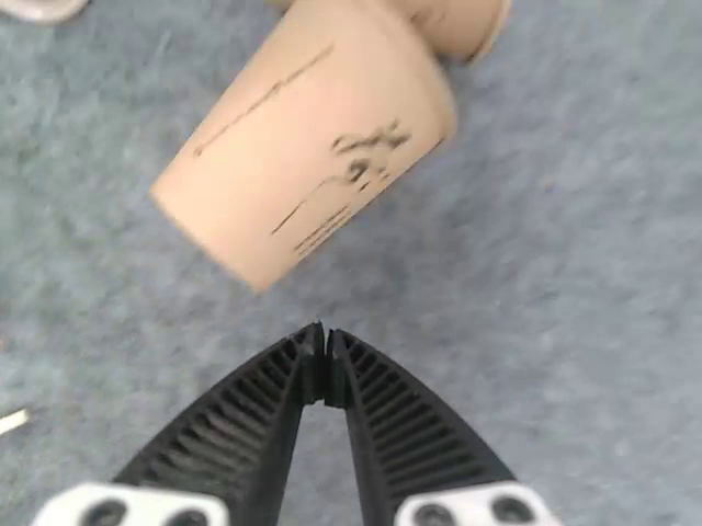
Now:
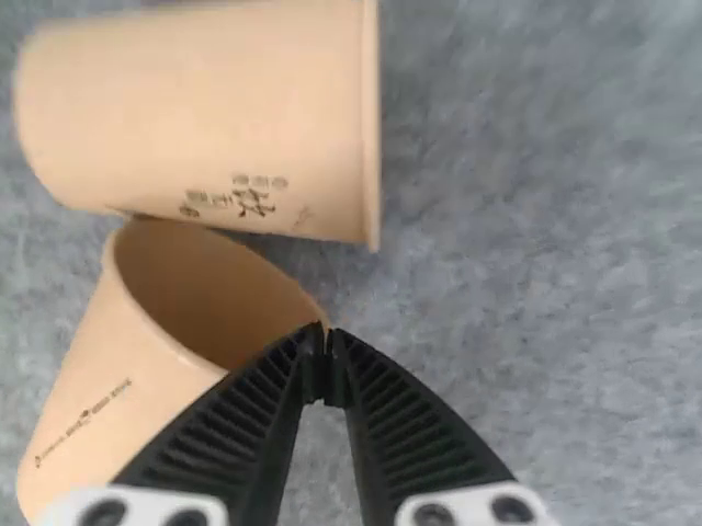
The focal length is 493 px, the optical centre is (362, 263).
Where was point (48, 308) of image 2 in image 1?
[167, 108]
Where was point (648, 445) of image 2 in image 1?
[650, 320]
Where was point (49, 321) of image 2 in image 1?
[165, 119]
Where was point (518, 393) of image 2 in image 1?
[551, 255]
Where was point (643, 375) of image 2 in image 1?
[643, 256]
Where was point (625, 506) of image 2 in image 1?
[636, 377]
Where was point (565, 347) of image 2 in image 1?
[586, 222]
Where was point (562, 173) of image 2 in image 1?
[581, 88]
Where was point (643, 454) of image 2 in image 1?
[647, 327]
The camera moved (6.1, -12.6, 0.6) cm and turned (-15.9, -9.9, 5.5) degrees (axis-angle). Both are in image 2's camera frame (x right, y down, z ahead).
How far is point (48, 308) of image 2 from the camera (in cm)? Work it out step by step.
In image 1: (167, 108)
Lens distortion: small
Without the rotation = (167, 108) rotated by (15.9, 9.9, -5.5) degrees = (221, -28)
Parallax in y = -28 - 308 = -336 px
Pixels from centre = -28 - 263 = -291 px
Depth = (focal length * move down - pixels from centre * move ahead) / parallax = (493 * (-12.6) - (-291) * 0.6) / (-336) = (-6211.8 - (-174.6)) / (-336) = -6037.2 / (-336) = 18.0 cm
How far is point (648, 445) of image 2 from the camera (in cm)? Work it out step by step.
In image 1: (650, 320)
Lens distortion: small
Without the rotation = (650, 320) rotated by (15.9, 9.9, -5.5) degrees = (782, 144)
Parallax in y = 144 - 445 = -301 px
Pixels from centre = 144 - 263 = -119 px
Depth = (focal length * move down - pixels from centre * move ahead) / parallax = (493 * (-12.6) - (-119) * 0.6) / (-301) = (-6211.8 - (-71.4)) / (-301) = -6140.4 / (-301) = 20.4 cm
